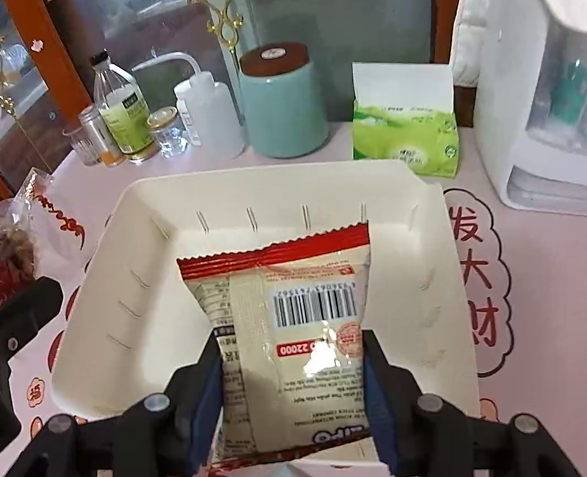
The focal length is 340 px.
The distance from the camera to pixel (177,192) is 34 centimeters.
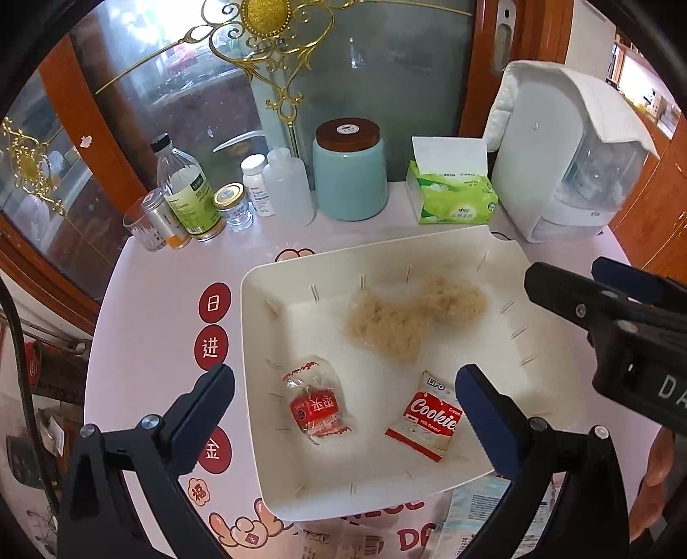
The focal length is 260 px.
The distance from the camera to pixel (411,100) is 33 centimeters.
